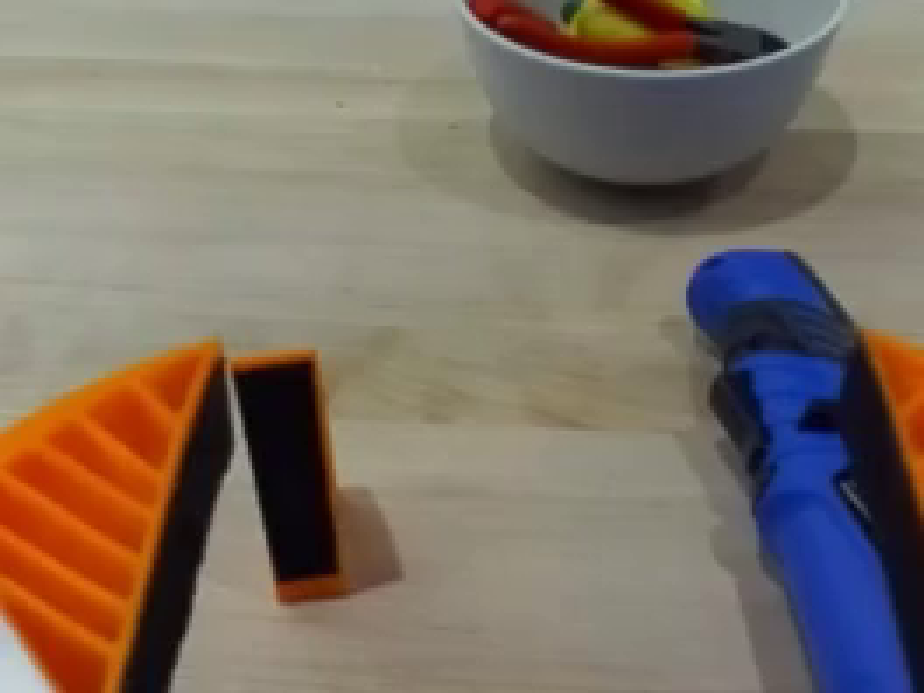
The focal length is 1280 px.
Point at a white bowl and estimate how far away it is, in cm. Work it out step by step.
Pixel: (631, 124)
Edge pixels: (467, 43), (827, 43)
Apparent size = 827 - 467 = 360 px
Actual size ≈ 12.8 cm
Distance from the camera = focal length × actual size / apparent size = 1280 × 12.8 / 360 = 45.5 cm
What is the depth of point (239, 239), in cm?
48.3
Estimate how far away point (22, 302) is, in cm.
45.5
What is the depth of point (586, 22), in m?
0.512
